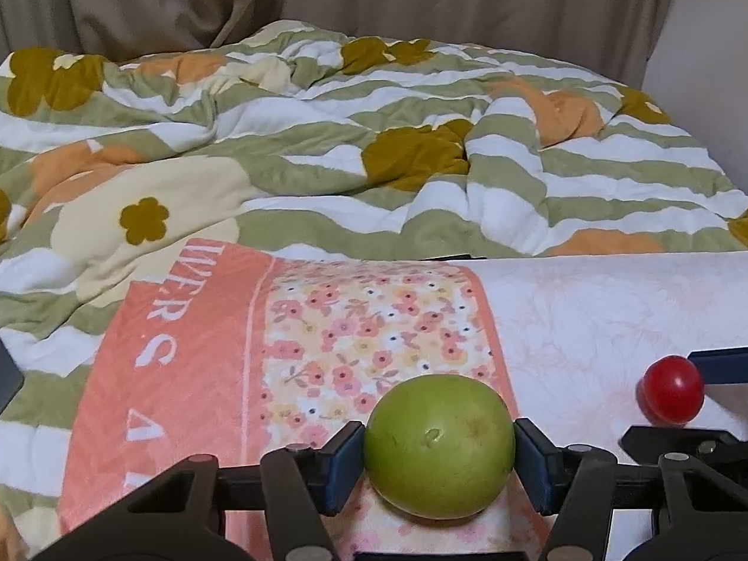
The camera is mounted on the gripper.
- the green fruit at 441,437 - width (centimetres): 5
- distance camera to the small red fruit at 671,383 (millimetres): 182
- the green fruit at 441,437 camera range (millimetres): 125
